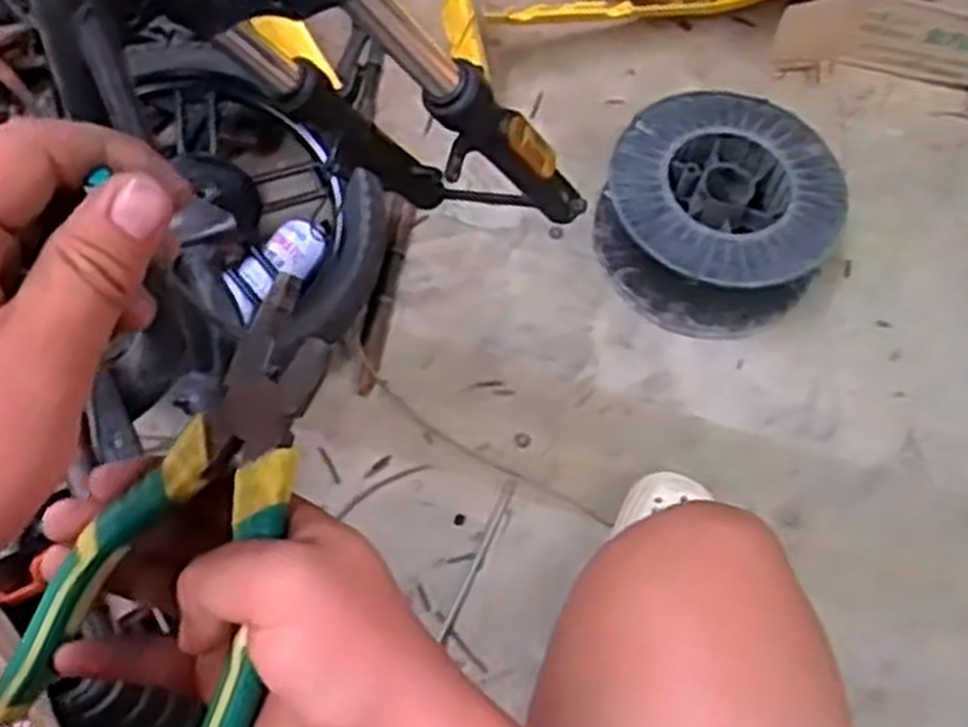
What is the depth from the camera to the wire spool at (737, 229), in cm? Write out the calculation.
Edges: (595, 214), (847, 214)
Actual size across the view: about 29.5 cm
Size in the image = 847 - 595 = 252 px
Focal length: about 990 px
Depth = focal length * actual size / size in the image = 990 * 29.5 / 252 = 115.9 cm
